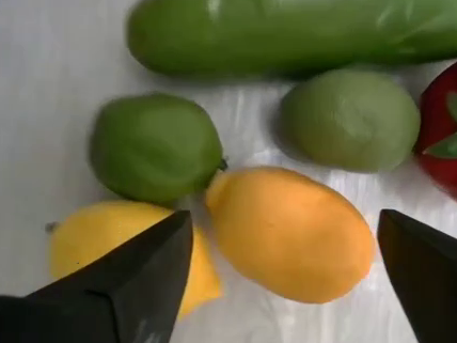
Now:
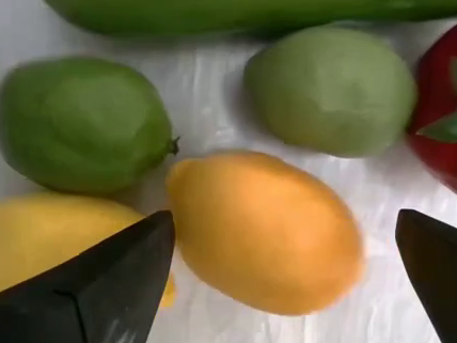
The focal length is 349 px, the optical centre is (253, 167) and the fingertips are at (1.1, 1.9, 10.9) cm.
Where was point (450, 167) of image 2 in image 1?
[451, 179]
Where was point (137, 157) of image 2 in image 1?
[196, 172]
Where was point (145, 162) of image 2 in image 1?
[202, 176]
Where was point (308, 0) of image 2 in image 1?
[332, 49]
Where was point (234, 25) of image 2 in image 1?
[274, 68]
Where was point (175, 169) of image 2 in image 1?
[217, 182]
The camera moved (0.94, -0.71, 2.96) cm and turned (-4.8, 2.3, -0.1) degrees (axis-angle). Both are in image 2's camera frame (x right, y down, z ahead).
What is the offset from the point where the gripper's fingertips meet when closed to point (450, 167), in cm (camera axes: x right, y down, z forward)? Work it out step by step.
In image 1: (451, 179)
Lens distortion: small
With the camera's turn undone = (451, 179) rotated by (4.8, -2.3, 0.1) degrees = (433, 150)
Shift in x = 433 − 450 = -17 px
Pixels from centre = 433 − 253 = 180 px
Depth = (focal length × move right − pixels from centre × move ahead) ÷ shift = (349 × 0.94 − 180 × 2.96) ÷ (-17) = (328.06 − 532.8) ÷ (-17) = -204.74 ÷ (-17) = 12.0 cm
Right of the camera = (x − centre x) × depth ÷ focal length = (450 − 253) × 12.0 ÷ 349 = 6.8 cm
Down from the camera = (y − centre y) × depth ÷ focal length = (167 − 167) × 12.0 ÷ 349 = 0.0 cm
Offset = (right, down, depth) − fingertips = (6.8, 0.0, 12.0) − (1.1, 1.9, 10.9) = (5.7, -1.9, 1.1) cm
If I closed now, would that point be between the fingertips? no
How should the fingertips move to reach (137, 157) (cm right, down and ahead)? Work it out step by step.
In image 1: (196, 172)
Lens distortion: small
With the camera's turn undone = (196, 172) rotated by (4.8, -2.3, 0.1) degrees = (181, 143)
Shift in x = 181 − 137 = 44 px
Pixels from centre = 181 − 253 = -72 px
Depth = (focal length × move right − pixels from centre × move ahead) ÷ shift = (349 × 0.94 − (-72) × 2.96) ÷ 44 = (328.06 − (-213.12)) ÷ 44 = 541.18 ÷ 44 = 12.3 cm
Right of the camera = (x − centre x) × depth ÷ focal length = (137 − 253) × 12.3 ÷ 349 = -4.1 cm
Down from the camera = (y − centre y) × depth ÷ focal length = (157 − 167) × 12.3 ÷ 349 = -0.4 cm
Offset = (right, down, depth) − fingertips = (-4.1, -0.4, 12.3) − (1.1, 1.9, 10.9) = (-5.2, -2.3, 1.4) cm
If I closed now, would that point be between the fingertips? no
